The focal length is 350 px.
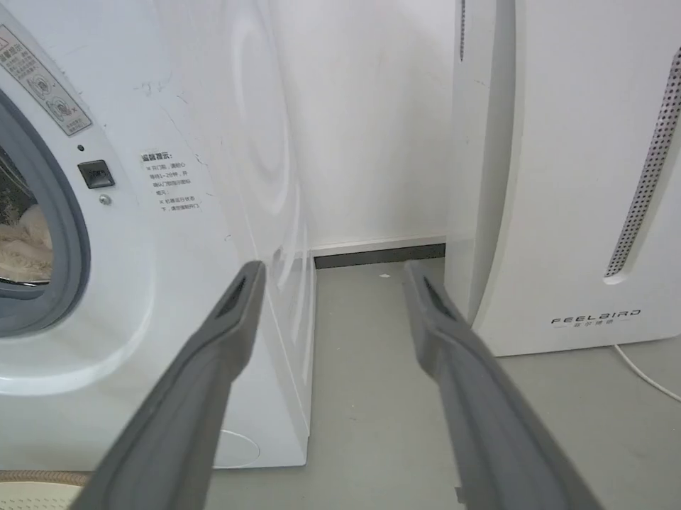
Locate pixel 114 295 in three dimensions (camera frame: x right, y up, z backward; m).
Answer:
(-0.230, -0.041, -0.345)

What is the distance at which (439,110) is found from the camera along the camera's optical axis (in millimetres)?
721

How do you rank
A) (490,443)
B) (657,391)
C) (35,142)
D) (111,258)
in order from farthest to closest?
(657,391), (111,258), (35,142), (490,443)

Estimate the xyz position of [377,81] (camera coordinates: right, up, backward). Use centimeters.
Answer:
(7.3, 34.8, -69.3)

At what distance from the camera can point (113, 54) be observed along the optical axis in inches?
8.32

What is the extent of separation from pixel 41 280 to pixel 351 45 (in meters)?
0.642

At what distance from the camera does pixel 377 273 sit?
2.998ft

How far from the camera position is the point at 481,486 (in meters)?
0.062

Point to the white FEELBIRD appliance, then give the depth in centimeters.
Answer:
(591, 178), 42.8 centimeters

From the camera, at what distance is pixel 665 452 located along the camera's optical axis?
49.1 centimetres

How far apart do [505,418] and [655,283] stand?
2.125 feet

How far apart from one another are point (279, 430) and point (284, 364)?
9.3cm

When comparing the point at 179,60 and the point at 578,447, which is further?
the point at 578,447

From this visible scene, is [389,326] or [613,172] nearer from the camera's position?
[613,172]

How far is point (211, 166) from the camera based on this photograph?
0.260 meters

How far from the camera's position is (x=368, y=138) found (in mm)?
757

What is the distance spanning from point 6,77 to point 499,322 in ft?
2.161

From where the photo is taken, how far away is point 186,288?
0.315 metres
